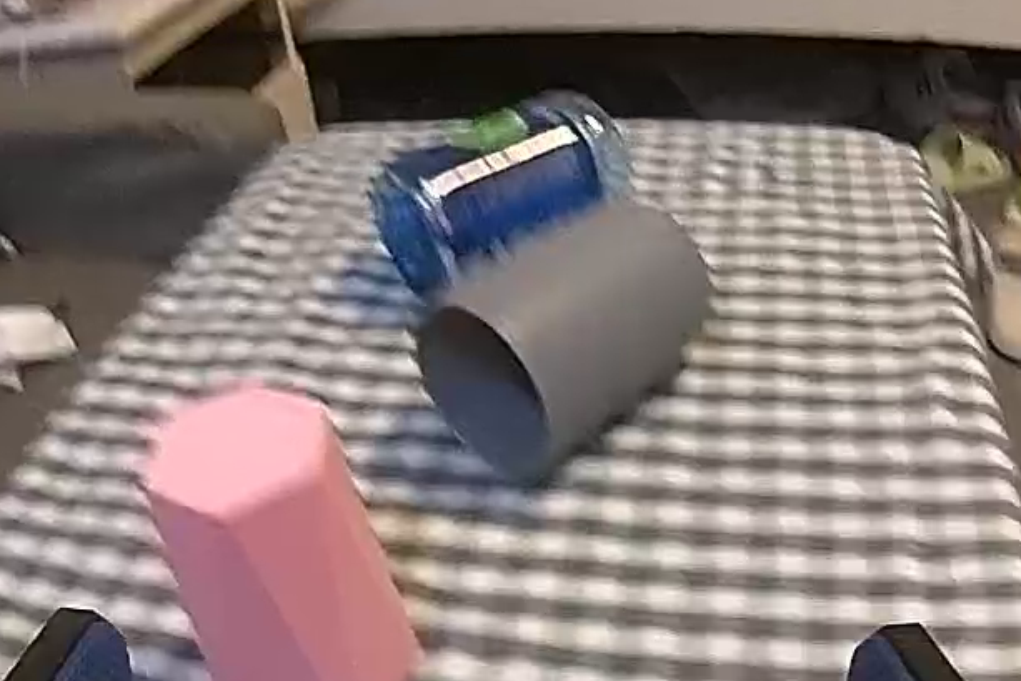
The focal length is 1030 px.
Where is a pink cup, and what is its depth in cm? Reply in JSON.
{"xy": [257, 508], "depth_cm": 24.7}
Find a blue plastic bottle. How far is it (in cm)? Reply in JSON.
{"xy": [535, 162], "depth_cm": 46.6}
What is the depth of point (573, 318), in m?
0.36
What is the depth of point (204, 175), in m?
0.93
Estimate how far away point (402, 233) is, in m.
0.47
